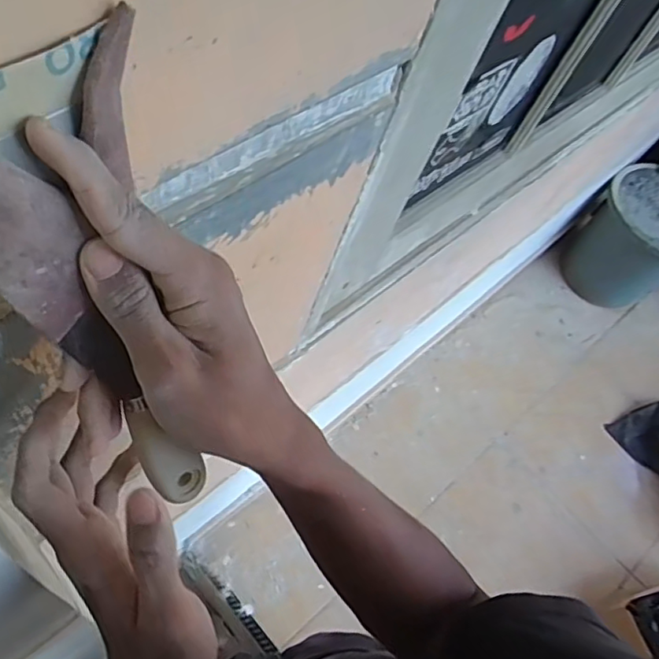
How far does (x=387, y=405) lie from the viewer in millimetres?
1455

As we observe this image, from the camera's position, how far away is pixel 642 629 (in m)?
1.228

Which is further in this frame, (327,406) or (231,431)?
(327,406)

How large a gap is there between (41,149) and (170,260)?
0.056 metres

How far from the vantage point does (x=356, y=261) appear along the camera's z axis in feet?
1.949

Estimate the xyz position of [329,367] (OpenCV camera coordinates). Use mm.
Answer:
(-4, 59, 885)

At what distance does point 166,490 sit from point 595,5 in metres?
0.580

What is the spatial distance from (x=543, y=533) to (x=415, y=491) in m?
0.318

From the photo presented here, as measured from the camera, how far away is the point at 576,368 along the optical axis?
169.8 centimetres

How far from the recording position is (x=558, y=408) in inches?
63.41

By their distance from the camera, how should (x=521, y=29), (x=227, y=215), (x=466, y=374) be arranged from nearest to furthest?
1. (x=227, y=215)
2. (x=521, y=29)
3. (x=466, y=374)

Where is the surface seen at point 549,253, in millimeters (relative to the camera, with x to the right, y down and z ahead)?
(638, -219, 1852)

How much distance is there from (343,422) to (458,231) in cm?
69.2

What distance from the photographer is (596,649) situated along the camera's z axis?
32.1 cm

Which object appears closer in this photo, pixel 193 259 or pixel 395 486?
pixel 193 259

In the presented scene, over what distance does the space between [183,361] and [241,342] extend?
2.7 cm

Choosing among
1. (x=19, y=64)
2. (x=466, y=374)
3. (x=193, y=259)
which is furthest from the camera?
(x=466, y=374)

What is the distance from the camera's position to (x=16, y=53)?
162mm

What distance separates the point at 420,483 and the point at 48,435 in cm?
123.5

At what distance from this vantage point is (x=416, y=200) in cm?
61.9

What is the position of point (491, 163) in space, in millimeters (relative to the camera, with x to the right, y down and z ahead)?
(182, -189, 720)

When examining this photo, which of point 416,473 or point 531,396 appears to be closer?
point 416,473

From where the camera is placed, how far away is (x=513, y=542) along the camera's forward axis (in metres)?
1.402
